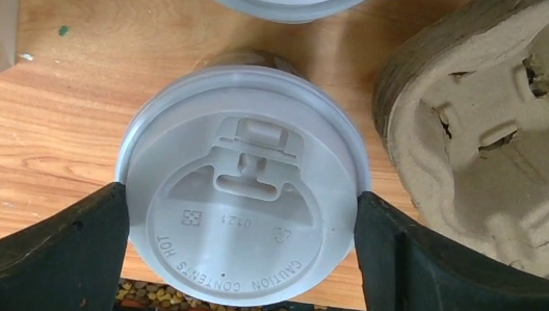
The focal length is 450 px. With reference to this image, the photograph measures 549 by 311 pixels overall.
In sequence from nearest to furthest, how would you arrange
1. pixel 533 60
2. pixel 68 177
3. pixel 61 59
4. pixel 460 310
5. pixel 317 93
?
pixel 460 310 → pixel 317 93 → pixel 533 60 → pixel 61 59 → pixel 68 177

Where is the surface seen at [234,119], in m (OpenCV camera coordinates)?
(-0.011, -0.010, 0.127)

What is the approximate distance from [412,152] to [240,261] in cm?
8.3

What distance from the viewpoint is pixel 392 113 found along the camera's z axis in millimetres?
176

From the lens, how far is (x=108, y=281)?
0.126m

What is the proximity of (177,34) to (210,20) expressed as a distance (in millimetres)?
19

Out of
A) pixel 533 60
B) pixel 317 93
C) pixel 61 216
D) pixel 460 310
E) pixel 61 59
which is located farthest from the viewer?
pixel 61 59

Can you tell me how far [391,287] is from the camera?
10.3cm

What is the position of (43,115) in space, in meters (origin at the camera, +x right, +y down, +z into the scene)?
(-0.128, -0.022, 0.241)

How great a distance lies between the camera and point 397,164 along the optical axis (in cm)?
18.6

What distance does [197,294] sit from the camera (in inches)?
6.27

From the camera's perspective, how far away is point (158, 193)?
140 millimetres

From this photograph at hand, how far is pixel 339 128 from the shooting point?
0.140 metres

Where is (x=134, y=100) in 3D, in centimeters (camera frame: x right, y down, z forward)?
(-7.6, -3.0, 24.0)

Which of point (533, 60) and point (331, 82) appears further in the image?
point (331, 82)

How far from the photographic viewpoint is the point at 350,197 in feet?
0.456

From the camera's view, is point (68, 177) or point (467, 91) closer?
point (467, 91)

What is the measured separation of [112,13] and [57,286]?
16.4 cm

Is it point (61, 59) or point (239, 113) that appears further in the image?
point (61, 59)

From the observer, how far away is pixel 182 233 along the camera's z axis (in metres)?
0.147

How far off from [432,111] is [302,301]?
0.536ft

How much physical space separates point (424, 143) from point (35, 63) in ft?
0.647

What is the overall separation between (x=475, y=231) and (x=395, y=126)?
0.069 m
